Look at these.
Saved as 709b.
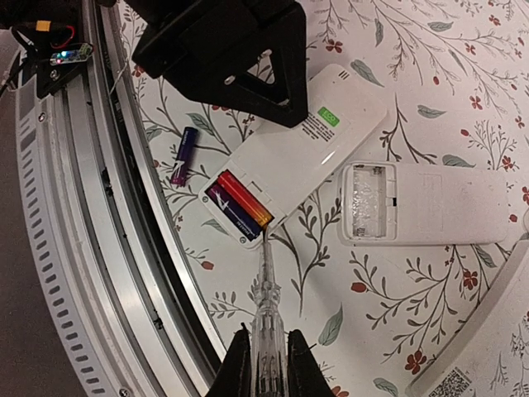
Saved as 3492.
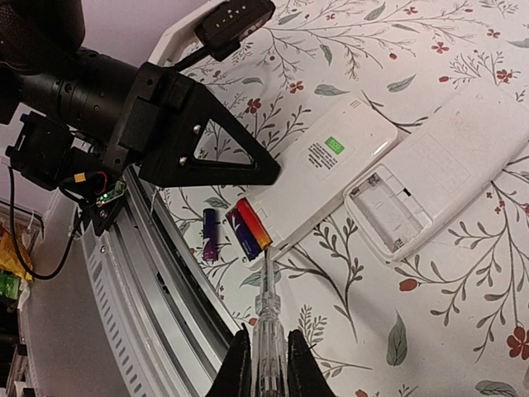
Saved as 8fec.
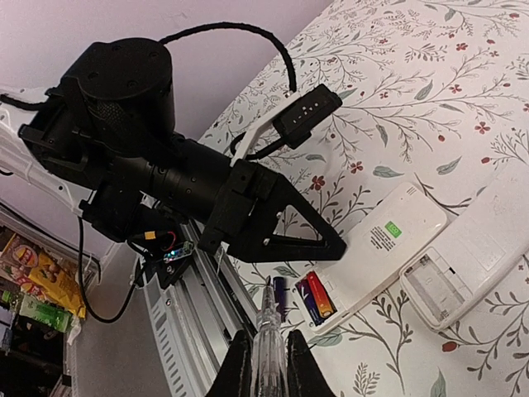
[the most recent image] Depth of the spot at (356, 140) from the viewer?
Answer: It's roughly 11.5 in from the lens.
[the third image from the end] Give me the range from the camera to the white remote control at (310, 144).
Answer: Estimated at 6.9 in.
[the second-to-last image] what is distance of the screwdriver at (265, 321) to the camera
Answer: About 3.9 in.
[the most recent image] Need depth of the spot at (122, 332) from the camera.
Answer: About 15.6 in.
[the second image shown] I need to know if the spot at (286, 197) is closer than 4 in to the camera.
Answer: No.
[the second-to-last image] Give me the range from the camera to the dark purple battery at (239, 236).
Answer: That's 7.7 in.
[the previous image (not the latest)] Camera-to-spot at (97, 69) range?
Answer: 5.7 in.
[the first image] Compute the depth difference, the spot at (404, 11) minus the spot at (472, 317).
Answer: 1.9 in behind.
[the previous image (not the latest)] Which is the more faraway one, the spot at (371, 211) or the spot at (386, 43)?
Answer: It would be the spot at (386, 43).
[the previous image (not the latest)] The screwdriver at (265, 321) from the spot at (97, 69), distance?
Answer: Straight line: 6.8 in.
